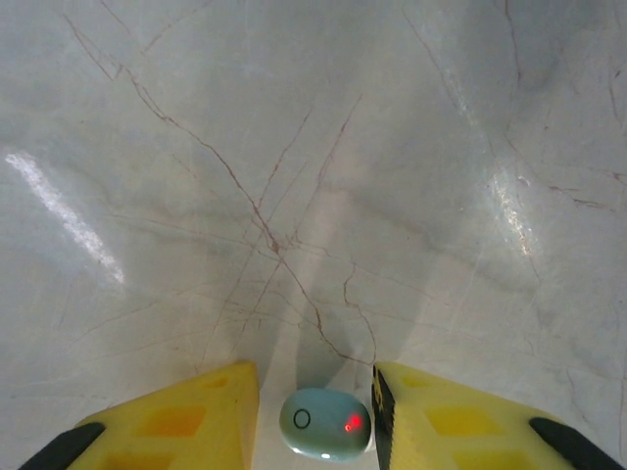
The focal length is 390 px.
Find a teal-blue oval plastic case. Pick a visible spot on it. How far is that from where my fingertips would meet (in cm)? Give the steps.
Where the fingertips would meet: pixel (315, 381), depth ≈ 9.3 cm
Teal-blue oval plastic case: pixel (325, 423), depth ≈ 8.7 cm
Ahead = object depth − fingertip depth = 8.7 − 9.3 = -0.6 cm
Right of the fingertips ≈ 0.2 cm
Down from the fingertips ≈ 0.7 cm
Distance = √(ahead² + right² + down²) = √((-0.6)² + 0.2² + 0.7²) = 0.9 cm
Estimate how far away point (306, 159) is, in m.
0.08
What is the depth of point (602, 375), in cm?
11.5
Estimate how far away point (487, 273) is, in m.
0.10
